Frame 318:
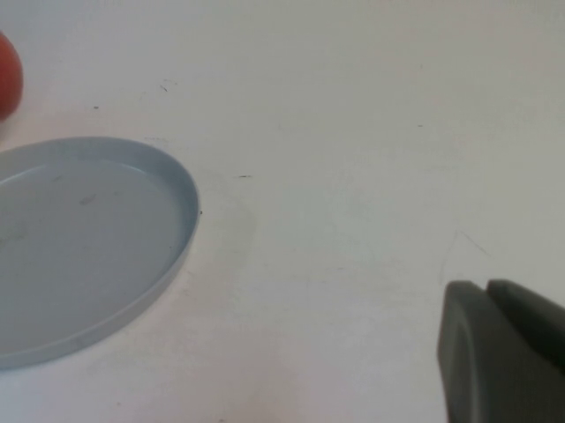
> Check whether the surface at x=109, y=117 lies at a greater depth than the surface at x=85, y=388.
yes
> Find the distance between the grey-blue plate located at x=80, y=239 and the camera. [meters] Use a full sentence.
Measured from the camera, the grey-blue plate located at x=80, y=239 is 0.319 m away.
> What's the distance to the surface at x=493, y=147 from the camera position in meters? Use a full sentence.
The camera's distance to the surface at x=493, y=147 comes out to 0.387 m.
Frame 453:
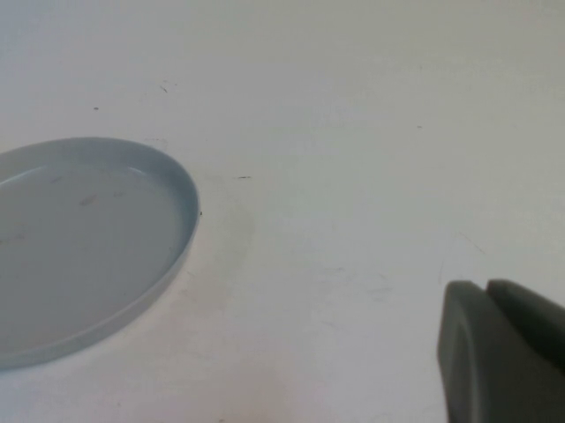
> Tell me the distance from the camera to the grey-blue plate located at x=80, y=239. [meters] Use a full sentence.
The range from the camera to the grey-blue plate located at x=80, y=239 is 0.319 m.
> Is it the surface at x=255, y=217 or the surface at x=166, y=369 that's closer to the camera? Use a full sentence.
When the surface at x=255, y=217 and the surface at x=166, y=369 are compared by distance to the camera, the closer is the surface at x=166, y=369.
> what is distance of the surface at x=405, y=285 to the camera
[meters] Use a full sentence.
The camera's distance to the surface at x=405, y=285 comes out to 0.292 m.
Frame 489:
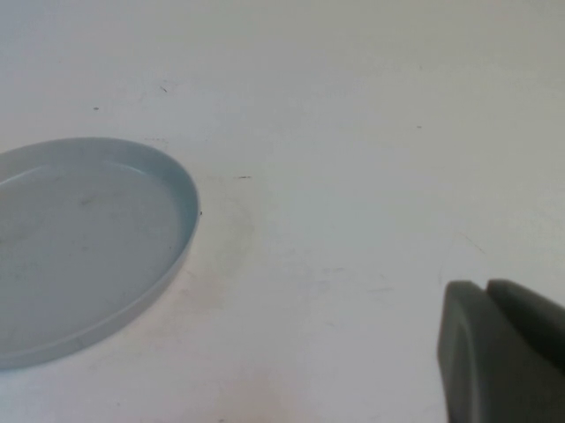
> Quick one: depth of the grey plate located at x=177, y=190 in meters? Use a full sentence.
The depth of the grey plate located at x=177, y=190 is 0.345 m.
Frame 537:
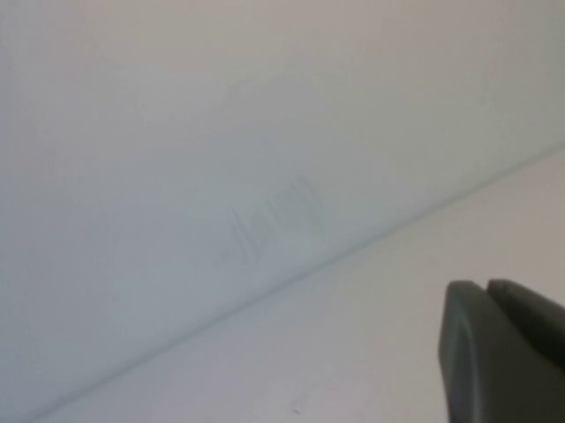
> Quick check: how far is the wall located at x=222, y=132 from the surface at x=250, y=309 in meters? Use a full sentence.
Measured in 3D, the distance from the wall located at x=222, y=132 to the surface at x=250, y=309 is 0.265 m.
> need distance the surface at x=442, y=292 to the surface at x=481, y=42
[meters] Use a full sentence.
The distance from the surface at x=442, y=292 to the surface at x=481, y=42 is 0.301 m.
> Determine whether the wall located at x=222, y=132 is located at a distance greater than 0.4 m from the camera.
yes
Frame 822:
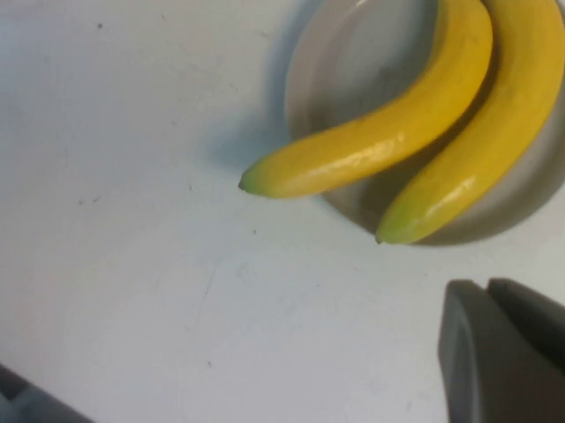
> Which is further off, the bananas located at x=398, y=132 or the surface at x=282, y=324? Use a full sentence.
Between the bananas located at x=398, y=132 and the surface at x=282, y=324, the greater distance from the camera belongs to the surface at x=282, y=324.
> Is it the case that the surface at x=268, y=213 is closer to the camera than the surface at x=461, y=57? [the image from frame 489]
yes
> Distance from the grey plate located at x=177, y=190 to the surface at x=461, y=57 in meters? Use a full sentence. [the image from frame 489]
Measured point to point, the surface at x=461, y=57 and the grey plate located at x=177, y=190 are 0.308 m apart.
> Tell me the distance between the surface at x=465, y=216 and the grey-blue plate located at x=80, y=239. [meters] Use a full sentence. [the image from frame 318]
A string stretched from the surface at x=465, y=216 to the grey-blue plate located at x=80, y=239 would measure 0.235 m.
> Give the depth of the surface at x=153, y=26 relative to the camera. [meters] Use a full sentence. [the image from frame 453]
The camera's distance to the surface at x=153, y=26 comes out to 0.552 m.
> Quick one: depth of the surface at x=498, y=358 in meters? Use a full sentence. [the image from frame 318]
The depth at the surface at x=498, y=358 is 0.083 m.
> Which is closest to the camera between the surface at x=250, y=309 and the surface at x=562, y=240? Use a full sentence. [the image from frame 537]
Of the surface at x=250, y=309 and the surface at x=562, y=240, the shallower in depth is the surface at x=562, y=240.
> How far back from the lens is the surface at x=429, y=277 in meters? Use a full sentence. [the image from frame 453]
The image puts the surface at x=429, y=277 at a depth of 0.295 m.
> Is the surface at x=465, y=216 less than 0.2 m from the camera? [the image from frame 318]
no
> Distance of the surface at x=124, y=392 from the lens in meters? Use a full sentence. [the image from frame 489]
Seen from the camera, the surface at x=124, y=392 lies at a depth of 0.246 m.
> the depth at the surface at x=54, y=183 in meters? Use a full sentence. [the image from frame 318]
The estimated depth of the surface at x=54, y=183 from the camera is 0.358 m.
